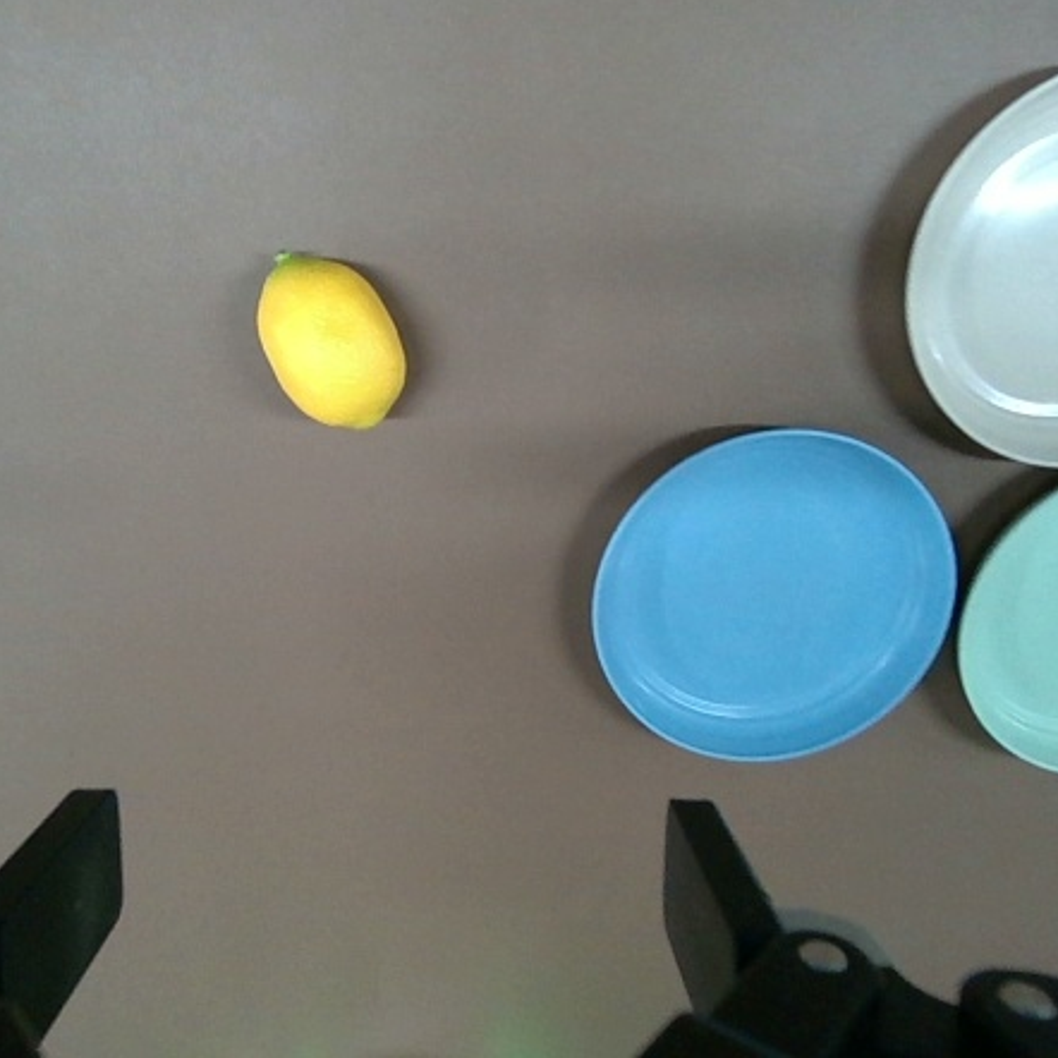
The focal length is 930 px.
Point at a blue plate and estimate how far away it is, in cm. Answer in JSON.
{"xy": [776, 580], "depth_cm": 52.3}
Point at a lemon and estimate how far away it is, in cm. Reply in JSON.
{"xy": [331, 341], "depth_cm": 42.7}
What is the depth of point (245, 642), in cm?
53.9
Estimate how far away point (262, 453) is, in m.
0.503
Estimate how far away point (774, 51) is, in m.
0.440
